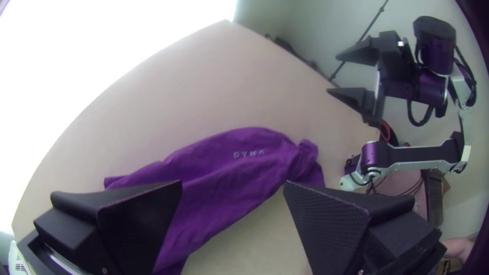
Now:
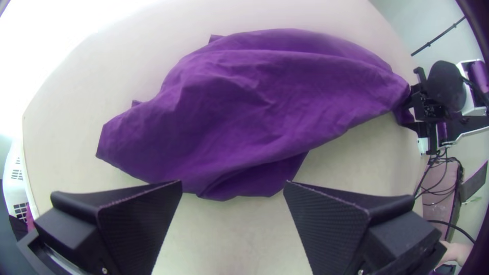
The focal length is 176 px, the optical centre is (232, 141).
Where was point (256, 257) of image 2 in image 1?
out of view
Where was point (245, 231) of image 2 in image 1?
out of view
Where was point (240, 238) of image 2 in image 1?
out of view
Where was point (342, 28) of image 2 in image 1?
[222, 110]
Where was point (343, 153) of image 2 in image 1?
[226, 244]
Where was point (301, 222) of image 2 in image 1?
on the gripper
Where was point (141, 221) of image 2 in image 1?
on the gripper
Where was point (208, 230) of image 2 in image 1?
out of view
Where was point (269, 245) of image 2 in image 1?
out of view
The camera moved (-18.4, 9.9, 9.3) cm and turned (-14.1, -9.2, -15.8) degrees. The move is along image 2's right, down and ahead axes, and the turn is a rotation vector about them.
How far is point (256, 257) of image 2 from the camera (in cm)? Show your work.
Match in image 1: out of view, so can't triangulate
Depth by eye ≈ 21.6 cm
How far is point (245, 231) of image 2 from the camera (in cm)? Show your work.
Match in image 1: out of view, so can't triangulate
Depth by eye ≈ 22.1 cm
